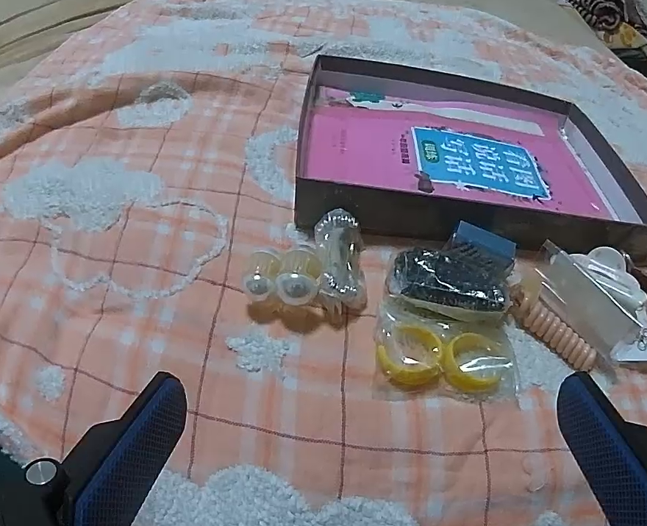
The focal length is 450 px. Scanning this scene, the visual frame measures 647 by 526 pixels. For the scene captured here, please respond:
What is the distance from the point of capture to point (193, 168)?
34.4 centimetres

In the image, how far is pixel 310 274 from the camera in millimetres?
250

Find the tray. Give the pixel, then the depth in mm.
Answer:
[470, 217], 293 mm

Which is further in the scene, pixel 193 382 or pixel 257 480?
pixel 193 382

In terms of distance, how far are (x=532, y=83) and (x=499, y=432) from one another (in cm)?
54.1

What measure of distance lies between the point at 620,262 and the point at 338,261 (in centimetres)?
20.3

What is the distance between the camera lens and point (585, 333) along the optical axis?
0.840ft

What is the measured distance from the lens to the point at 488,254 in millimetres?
272

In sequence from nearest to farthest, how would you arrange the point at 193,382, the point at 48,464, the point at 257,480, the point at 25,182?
1. the point at 48,464
2. the point at 257,480
3. the point at 193,382
4. the point at 25,182

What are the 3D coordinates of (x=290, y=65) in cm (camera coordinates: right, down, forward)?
(-4.2, -22.6, 48.8)

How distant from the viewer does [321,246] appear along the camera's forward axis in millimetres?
271

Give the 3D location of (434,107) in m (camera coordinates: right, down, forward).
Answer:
(0.116, -0.166, 0.455)

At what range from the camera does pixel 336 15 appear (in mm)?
672

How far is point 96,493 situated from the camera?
0.222 feet

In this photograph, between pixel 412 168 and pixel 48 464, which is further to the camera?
pixel 412 168

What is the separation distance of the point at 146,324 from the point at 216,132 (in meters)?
0.198

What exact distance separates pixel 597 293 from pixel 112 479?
0.278 m

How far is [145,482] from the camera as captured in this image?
0.289 feet
